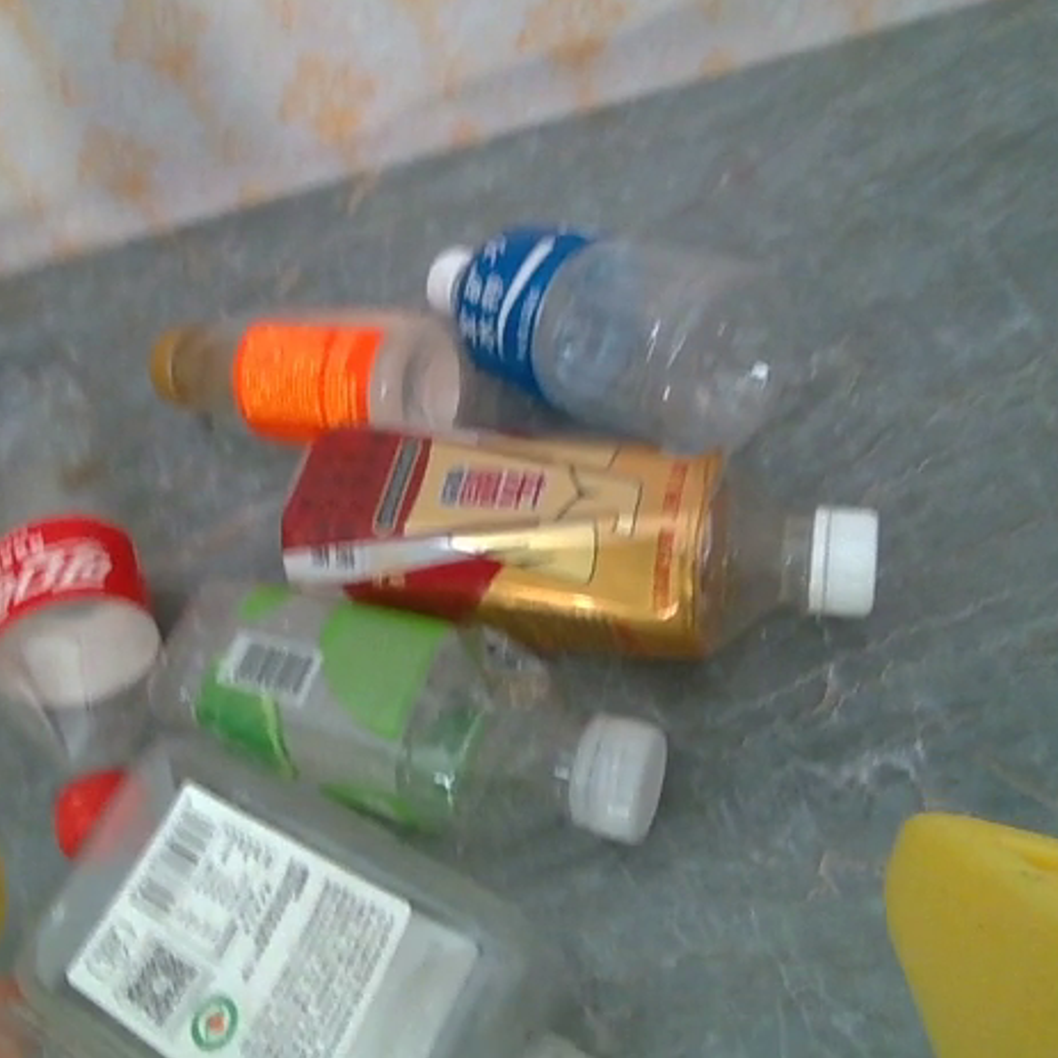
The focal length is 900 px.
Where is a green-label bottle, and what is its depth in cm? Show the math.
Position in the image: (387, 711)
Endpoints: (389, 821), (436, 621)
Size in the image = sqrt((436 - 389)**2 + (821 - 621)**2) = 205 px
Real size ~ 5.9 cm
Distance from the camera = focal length * real size / size in the image = 900 * 5.9 / 205 = 25.9 cm
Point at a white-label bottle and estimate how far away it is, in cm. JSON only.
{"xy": [273, 942], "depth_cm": 23.4}
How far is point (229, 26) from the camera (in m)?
0.478
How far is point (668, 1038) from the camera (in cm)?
23.6
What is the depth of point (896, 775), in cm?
25.2
